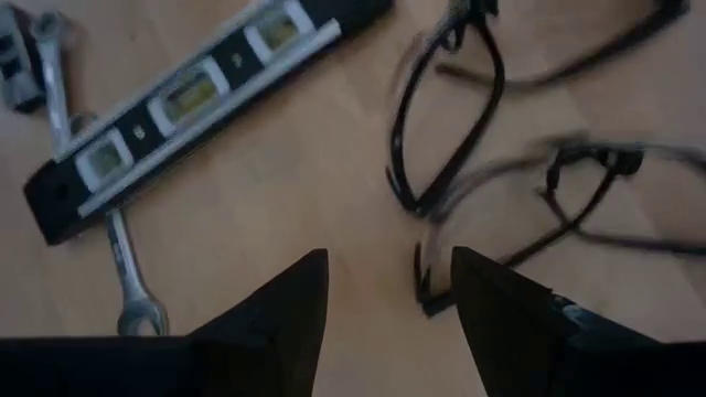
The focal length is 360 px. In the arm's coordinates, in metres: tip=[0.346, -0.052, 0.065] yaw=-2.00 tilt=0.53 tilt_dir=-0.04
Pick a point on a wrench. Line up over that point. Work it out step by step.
Wrench: at (143, 309)
Going straight down, the gripper lands at: (407, 258)
Offset right in the image ≈ -0.148 m
Offset up in the image ≈ -0.028 m
Image right, in the arm's axes = (cos(yaw), sin(yaw)) = (cos(-2.00), sin(-2.00)) = (-0.416, -0.909)
Image up, in the arm's axes = (-sin(yaw), cos(yaw)) = (0.909, -0.416)
Move = offset right * image right + offset up * image up = -0.148 * (-0.416, -0.909) + (-0.028) * (0.909, -0.416) = (0.036, 0.146) m
Target = tip + move = (0.346, -0.052) + (0.036, 0.146) = (0.382, 0.094) m
Length of the move = sqrt(0.036^2 + 0.146^2) = 0.150 m
Lined up before the move (within 0.02 m)? 0.150 >= 0.02, so no
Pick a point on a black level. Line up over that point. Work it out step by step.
Black level: at (282, 32)
Going straight down, the gripper lands at: (407, 258)
Offset right in the image ≈ -0.060 m
Offset up in the image ≈ 0.117 m
Image right, in the arm's axes = (cos(yaw), sin(yaw)) = (cos(-2.00), sin(-2.00)) = (-0.416, -0.909)
Image up, in the arm's axes = (-sin(yaw), cos(yaw)) = (0.909, -0.416)
Move = offset right * image right + offset up * image up = -0.060 * (-0.416, -0.909) + 0.117 * (0.909, -0.416) = (0.131, 0.006) m
Target = tip + move = (0.346, -0.052) + (0.131, 0.006) = (0.477, -0.046) m
Length of the move = sqrt(0.131^2 + 0.006^2) = 0.131 m
Lined up before the move (within 0.02 m)? 0.131 >= 0.02, so no
